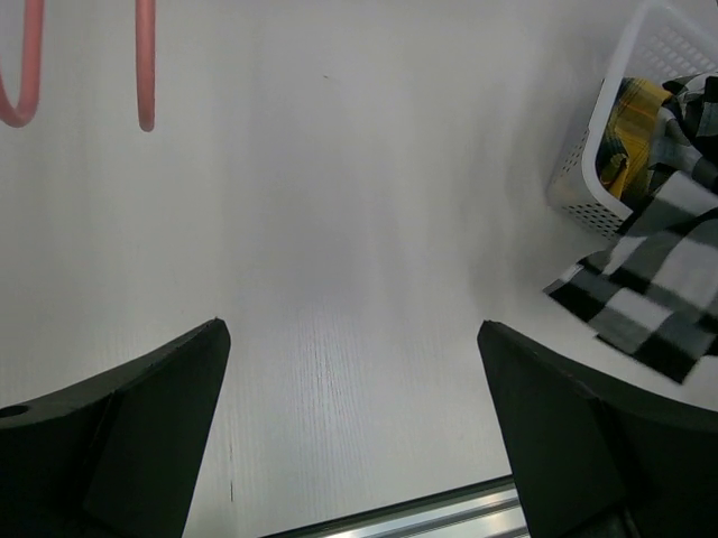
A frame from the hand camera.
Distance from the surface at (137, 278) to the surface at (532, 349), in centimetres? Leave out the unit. 34.6
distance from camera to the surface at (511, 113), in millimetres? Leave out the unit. 513
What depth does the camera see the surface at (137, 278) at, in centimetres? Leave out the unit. 36.8
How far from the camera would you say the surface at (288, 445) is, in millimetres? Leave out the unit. 388
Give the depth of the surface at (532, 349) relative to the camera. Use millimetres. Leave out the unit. 113
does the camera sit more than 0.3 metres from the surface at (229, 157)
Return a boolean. true
